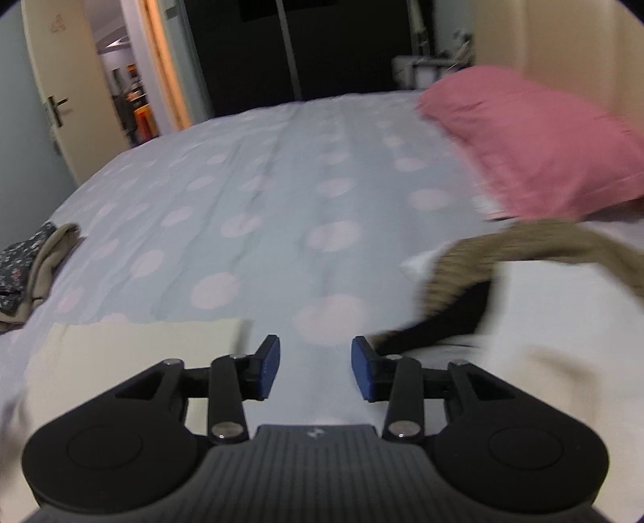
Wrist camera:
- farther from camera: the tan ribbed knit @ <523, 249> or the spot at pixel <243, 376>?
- the tan ribbed knit @ <523, 249>
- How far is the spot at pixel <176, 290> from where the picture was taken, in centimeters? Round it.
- 40 cm
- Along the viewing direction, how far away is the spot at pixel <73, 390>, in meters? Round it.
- 0.29 m
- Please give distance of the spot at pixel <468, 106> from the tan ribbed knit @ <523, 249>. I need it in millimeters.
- 471 mm
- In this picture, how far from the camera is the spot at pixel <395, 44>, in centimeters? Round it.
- 150 cm
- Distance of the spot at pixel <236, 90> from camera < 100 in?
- yep
